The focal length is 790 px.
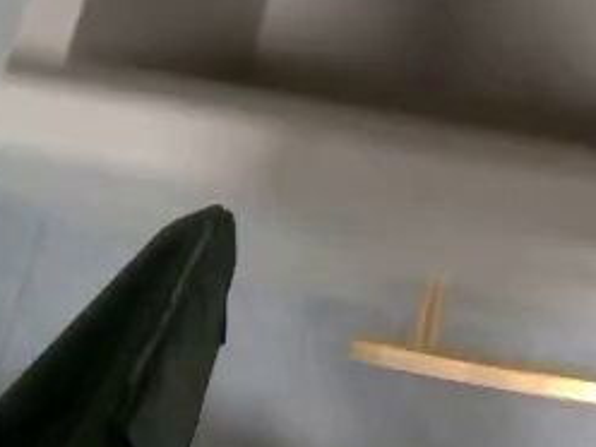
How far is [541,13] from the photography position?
36.9cm

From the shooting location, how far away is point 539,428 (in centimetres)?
65.2

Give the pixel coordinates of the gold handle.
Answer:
(551, 380)

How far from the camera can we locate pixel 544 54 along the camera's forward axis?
1.203 feet

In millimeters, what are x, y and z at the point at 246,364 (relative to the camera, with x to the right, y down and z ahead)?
(-44, 129, 743)

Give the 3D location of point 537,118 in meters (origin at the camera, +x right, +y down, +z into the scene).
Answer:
(0.114, -0.051, 0.365)

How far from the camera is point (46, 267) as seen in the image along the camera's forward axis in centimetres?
81.9

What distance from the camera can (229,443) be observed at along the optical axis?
727 millimetres

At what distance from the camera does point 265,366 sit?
0.73 m

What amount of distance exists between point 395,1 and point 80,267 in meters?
0.51

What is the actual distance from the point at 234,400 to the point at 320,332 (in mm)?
98

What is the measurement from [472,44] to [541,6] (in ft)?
0.13

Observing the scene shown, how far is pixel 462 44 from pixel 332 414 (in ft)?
1.38

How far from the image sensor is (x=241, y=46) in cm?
38.8

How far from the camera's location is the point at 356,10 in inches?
15.54
